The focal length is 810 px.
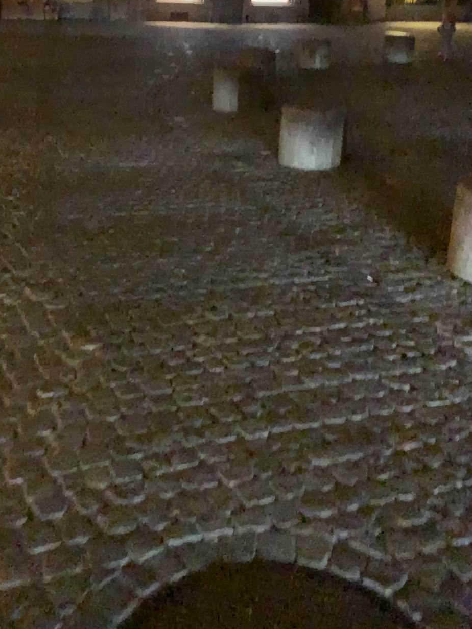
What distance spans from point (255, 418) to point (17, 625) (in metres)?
1.04

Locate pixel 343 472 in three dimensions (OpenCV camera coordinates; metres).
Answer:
(0.31, 0.45, 2.40)

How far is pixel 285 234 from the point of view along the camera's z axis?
4316 millimetres

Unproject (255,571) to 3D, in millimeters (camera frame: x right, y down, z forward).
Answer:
(45, 614, 2005)

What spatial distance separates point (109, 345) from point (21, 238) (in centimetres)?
126

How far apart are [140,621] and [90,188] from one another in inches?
134

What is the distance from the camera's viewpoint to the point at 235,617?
1.87 metres

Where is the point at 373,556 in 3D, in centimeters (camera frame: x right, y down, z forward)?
(34, 60, 208)

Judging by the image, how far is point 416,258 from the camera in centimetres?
413

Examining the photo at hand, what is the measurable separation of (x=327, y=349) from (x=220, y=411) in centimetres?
64

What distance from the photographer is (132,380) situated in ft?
9.14

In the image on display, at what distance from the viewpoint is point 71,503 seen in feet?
7.14

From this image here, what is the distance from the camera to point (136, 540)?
6.77 ft

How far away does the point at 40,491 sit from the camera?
2210 millimetres

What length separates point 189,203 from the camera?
15.5 feet

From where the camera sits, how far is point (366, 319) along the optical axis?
3.40m
